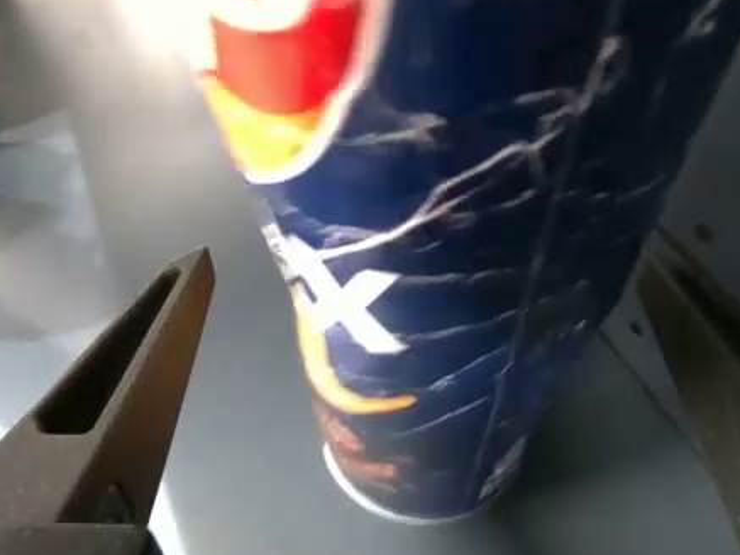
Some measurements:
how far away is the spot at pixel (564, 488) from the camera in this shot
around 0.166 m

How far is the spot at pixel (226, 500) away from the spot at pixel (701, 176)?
around 0.159 m

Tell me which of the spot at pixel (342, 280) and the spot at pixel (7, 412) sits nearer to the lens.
the spot at pixel (342, 280)

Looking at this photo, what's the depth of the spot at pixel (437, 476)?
around 0.122 m

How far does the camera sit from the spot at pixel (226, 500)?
around 0.170 m

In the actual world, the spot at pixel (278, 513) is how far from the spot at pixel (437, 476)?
around 0.068 m

